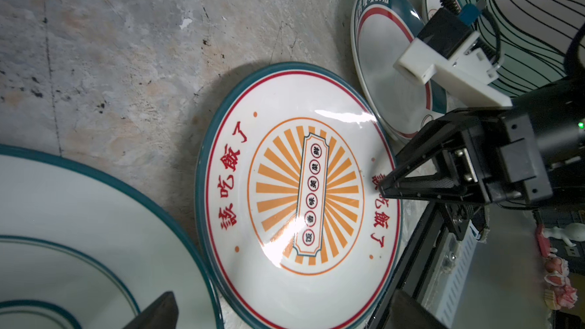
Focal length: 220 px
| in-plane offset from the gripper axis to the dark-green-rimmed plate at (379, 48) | Right: 0.129 m; up: 0.094 m |
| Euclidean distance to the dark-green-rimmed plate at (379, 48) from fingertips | 0.308 m |
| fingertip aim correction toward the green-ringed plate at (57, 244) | Left: 0.105 m; up: 0.013 m |
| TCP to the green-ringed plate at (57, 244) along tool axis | 0.019 m |
